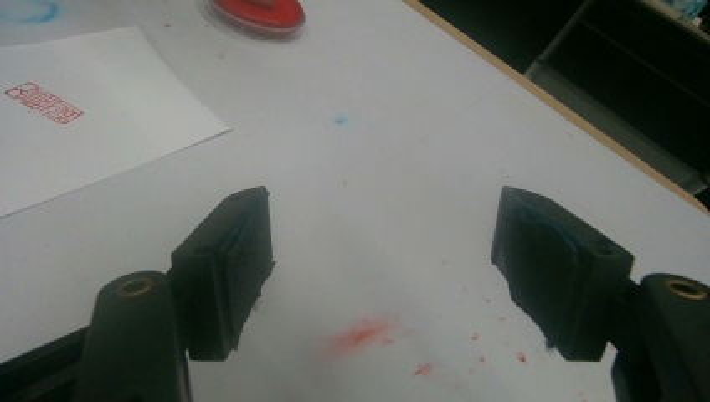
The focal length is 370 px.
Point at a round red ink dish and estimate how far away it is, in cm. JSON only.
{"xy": [275, 20], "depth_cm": 28.2}
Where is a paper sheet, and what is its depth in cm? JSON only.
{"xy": [99, 109], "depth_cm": 18.7}
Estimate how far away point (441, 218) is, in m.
0.226
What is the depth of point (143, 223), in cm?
15.7
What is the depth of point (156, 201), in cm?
16.6
